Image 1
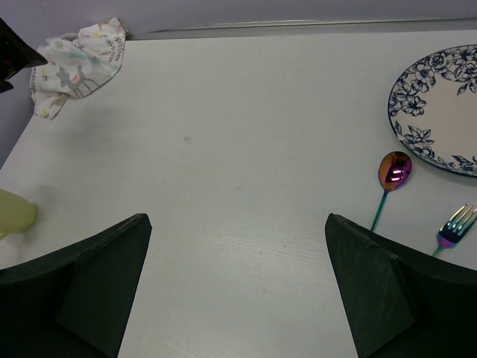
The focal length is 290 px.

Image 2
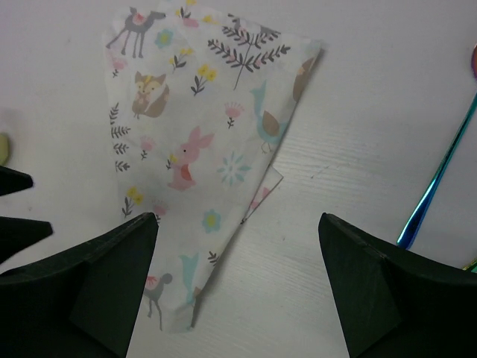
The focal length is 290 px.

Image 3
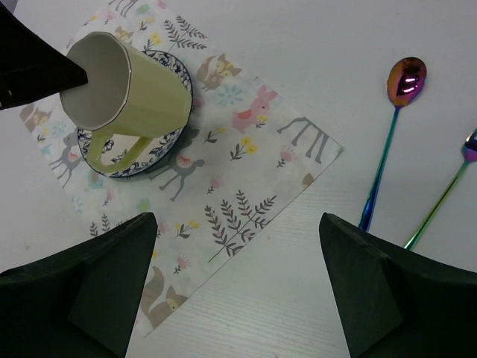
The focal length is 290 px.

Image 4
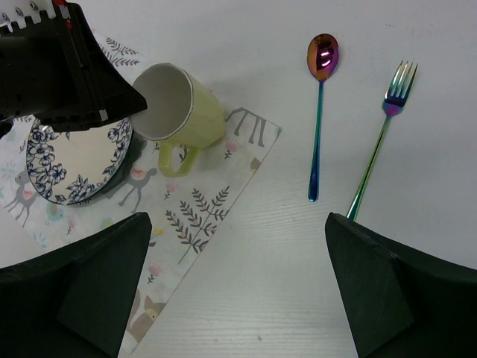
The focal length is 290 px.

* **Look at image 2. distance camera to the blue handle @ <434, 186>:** 250 mm
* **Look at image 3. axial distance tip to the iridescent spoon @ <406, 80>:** 215 mm
